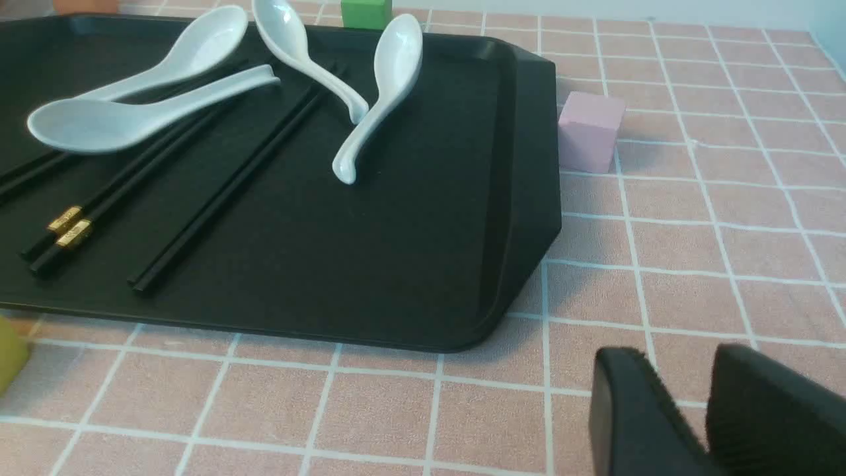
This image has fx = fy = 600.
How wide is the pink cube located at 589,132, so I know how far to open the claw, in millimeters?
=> 36
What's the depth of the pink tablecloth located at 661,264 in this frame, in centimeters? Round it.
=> 32
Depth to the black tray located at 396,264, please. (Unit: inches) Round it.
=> 13
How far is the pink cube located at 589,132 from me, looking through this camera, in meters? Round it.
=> 0.37
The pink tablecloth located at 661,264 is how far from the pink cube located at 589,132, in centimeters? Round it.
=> 9
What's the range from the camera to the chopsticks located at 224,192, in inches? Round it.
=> 14
